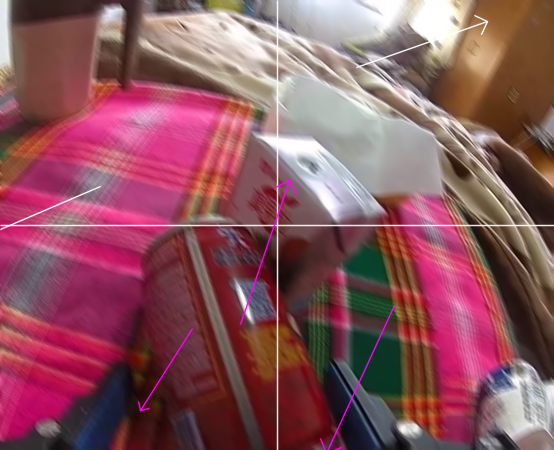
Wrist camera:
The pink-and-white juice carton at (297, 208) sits 10.3 centimetres from the camera.
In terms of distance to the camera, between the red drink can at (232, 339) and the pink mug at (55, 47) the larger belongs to the pink mug.
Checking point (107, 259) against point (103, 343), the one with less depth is point (103, 343).
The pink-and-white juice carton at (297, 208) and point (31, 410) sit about 12.5 centimetres from each other.
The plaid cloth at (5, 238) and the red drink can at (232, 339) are 13.6 centimetres apart.
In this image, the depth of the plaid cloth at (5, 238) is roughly 11.6 centimetres.
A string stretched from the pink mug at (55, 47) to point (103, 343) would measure 22.0 centimetres.
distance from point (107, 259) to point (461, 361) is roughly 22.9 centimetres
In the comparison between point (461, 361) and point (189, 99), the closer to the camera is point (461, 361).
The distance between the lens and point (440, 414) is 13.9 centimetres.
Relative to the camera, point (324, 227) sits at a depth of 9.7 centimetres.
